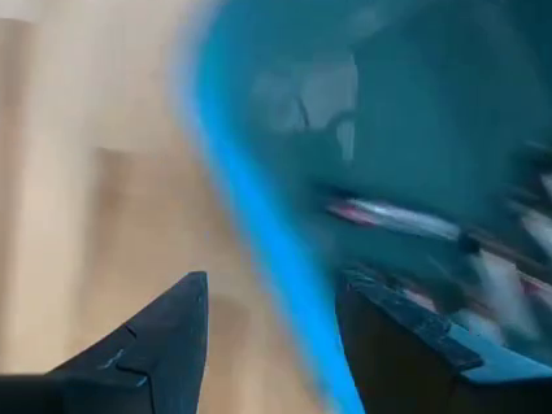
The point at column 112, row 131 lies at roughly 201 mm from the camera.
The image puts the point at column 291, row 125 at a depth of 197 mm.
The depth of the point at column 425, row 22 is 191 mm.
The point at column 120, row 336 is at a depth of 67 mm.
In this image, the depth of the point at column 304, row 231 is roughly 202 mm.
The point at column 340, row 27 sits 192 mm from the camera.
